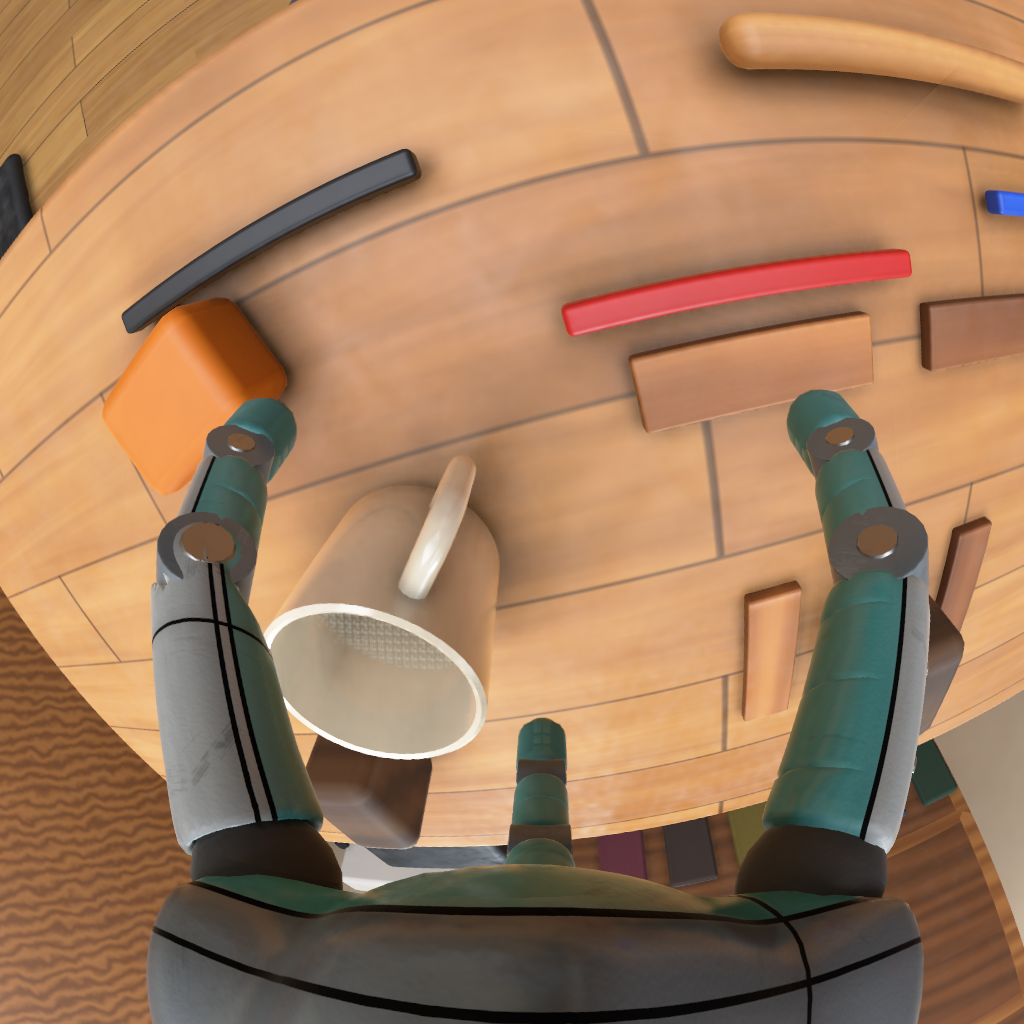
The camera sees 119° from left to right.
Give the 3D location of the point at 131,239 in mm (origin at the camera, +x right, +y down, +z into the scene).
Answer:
(-198, -142, 173)

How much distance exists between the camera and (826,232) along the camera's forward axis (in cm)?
16.2

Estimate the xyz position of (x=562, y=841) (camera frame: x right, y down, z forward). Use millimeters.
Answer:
(14, 91, 114)

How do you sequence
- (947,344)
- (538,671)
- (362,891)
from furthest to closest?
(362,891)
(538,671)
(947,344)

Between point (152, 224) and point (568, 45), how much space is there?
212 mm

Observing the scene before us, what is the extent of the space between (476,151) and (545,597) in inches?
8.71

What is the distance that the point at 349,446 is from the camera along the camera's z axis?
0.746 ft

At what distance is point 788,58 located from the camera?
0.343 feet

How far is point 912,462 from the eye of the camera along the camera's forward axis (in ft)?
0.693

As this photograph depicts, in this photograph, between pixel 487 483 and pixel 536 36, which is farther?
pixel 487 483

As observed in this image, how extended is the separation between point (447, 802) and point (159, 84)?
1.426 m

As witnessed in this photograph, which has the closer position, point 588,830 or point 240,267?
point 240,267

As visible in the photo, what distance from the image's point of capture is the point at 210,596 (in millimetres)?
61

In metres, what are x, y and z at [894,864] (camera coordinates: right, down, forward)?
(0.683, 0.629, 0.521)

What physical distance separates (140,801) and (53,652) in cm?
91.9

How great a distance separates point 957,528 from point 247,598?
1.201ft

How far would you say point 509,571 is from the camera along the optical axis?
10.17 inches

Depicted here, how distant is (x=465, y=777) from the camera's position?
367mm

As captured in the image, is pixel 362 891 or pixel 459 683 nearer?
pixel 459 683

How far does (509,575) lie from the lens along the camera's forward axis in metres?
0.260

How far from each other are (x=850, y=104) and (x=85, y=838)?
1.648m

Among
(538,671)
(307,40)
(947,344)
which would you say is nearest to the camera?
(307,40)

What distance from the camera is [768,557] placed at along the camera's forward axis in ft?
0.807
